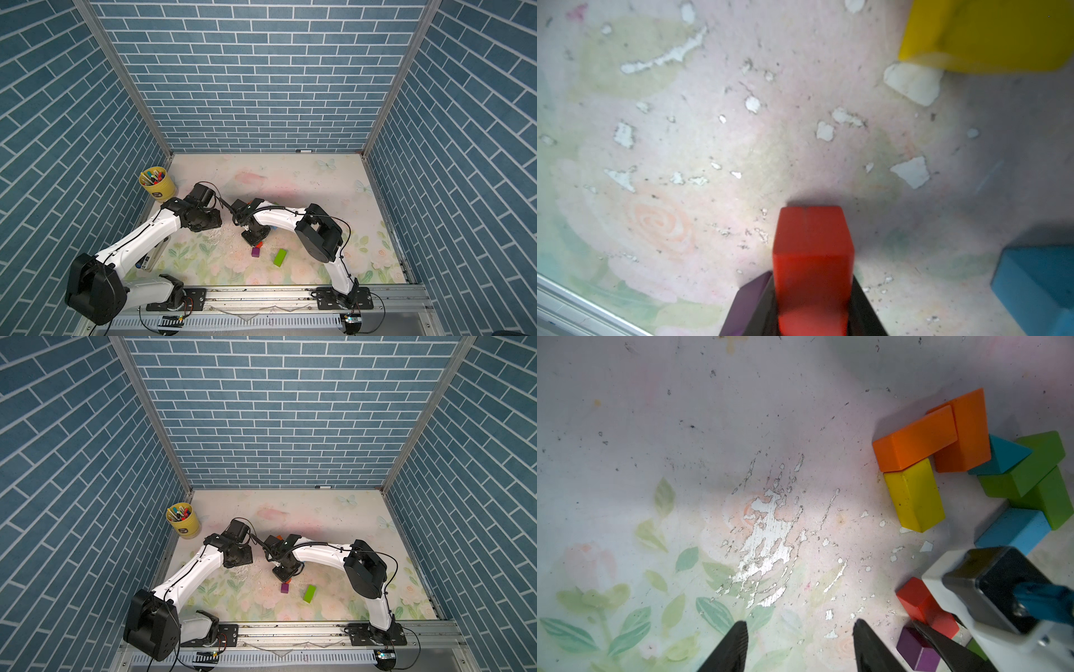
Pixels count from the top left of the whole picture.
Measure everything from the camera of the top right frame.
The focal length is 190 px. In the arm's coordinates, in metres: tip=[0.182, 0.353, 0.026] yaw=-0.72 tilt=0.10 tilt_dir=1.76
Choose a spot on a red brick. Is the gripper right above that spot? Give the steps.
Red brick: pixel (811, 247)
Spot straight below the gripper: (808, 279)
Gap right in the image ≈ 0.002 m
Gap up in the image ≈ 0.034 m
Image right, in the arm's axes = (cos(yaw), sin(yaw)) = (cos(-0.72), sin(-0.72)) = (0.752, -0.659)
Image up, in the arm's axes = (-sin(yaw), cos(yaw)) = (0.659, 0.752)
Move = gap right · image right + gap up · image up = 0.002 · (0.752, -0.659) + 0.034 · (0.659, 0.752) = (0.024, 0.024) m
New position = tip + move = (0.182, 0.353) + (0.024, 0.024) = (0.206, 0.377) m
Length of the move = √(0.024² + 0.024²) = 0.034 m
Lined up (within 0.02 m)? 0.034 ≥ 0.02, so no
